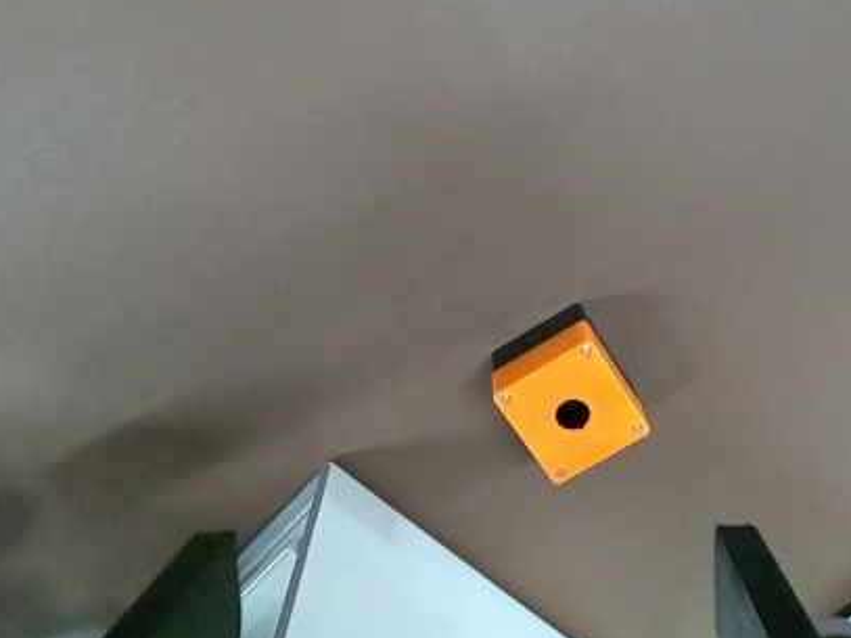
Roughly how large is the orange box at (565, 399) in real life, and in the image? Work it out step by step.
Real span ≈ 9.7 cm
Edges: (525, 332), (602, 460)
Span in the image = √((602 - 525)² + (460 - 332)²) = 149 px
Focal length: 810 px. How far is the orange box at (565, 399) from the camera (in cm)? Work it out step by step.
Distance from the camera = focal length · real span / span in the image = 810 · 9.7 / 149 = 52.7 cm
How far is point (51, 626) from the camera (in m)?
0.608
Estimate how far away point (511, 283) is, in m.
0.541
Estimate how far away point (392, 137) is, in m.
0.507
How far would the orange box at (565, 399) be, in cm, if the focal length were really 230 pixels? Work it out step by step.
Distance from the camera = focal length · real span / span in the image = 230 · 9.7 / 149 = 15.0 cm
